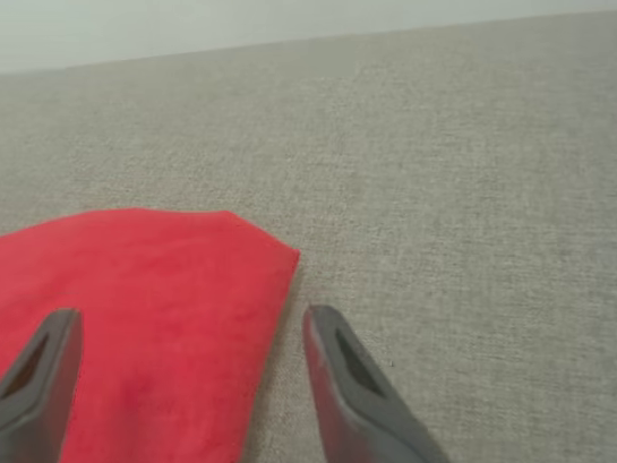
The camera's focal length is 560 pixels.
camera range to the point at column 217, row 383: 0.138 m
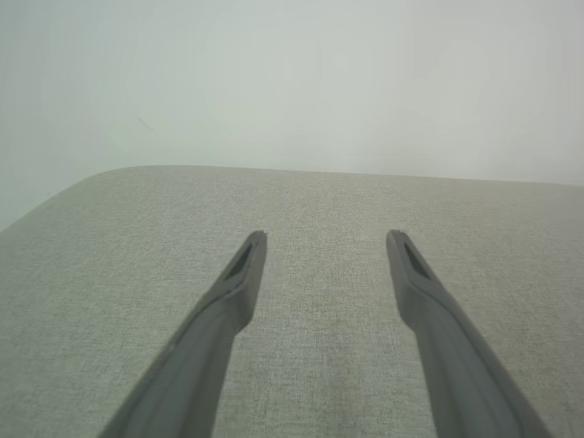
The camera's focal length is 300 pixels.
camera range to the point at column 152, row 260: 0.260 m
